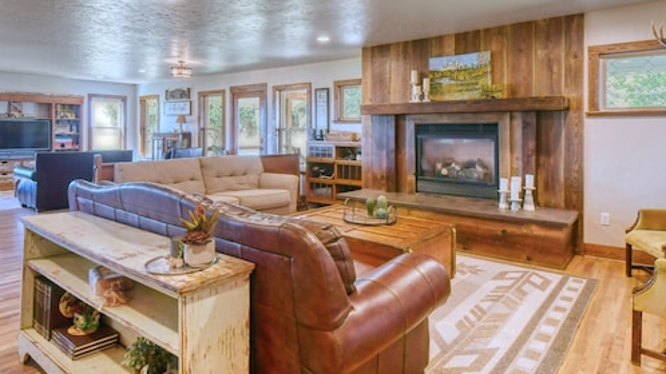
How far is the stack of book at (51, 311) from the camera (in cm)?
219.3
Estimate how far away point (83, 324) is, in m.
2.115
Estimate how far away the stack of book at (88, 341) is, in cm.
205.7
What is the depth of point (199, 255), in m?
1.486
